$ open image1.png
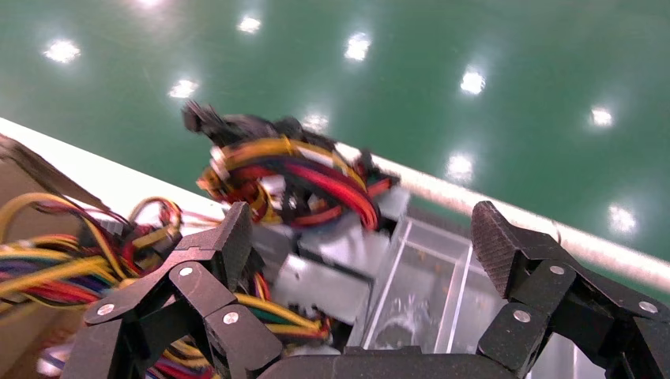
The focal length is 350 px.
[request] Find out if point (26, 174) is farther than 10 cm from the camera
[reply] Yes
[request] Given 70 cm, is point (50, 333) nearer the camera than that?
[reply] Yes
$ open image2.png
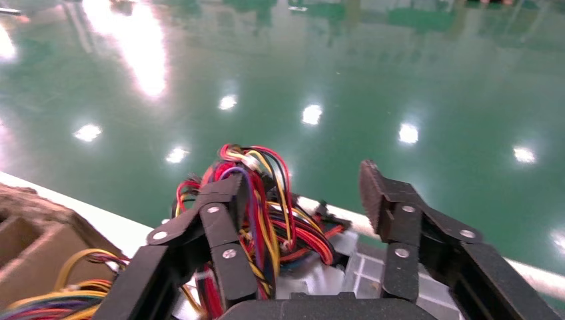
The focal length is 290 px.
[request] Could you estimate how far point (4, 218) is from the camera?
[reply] ~33.8 cm
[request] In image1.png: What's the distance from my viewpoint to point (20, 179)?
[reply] ~25.9 cm
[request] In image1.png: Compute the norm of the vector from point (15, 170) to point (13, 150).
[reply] ~1.5 cm
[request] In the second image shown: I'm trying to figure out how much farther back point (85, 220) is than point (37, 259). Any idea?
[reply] ~4.9 cm
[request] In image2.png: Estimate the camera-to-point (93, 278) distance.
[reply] ~32.5 cm
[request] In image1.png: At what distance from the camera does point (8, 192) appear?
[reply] ~25.1 cm
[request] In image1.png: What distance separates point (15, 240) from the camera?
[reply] ~25.9 cm
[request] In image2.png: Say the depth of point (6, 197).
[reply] ~32.7 cm
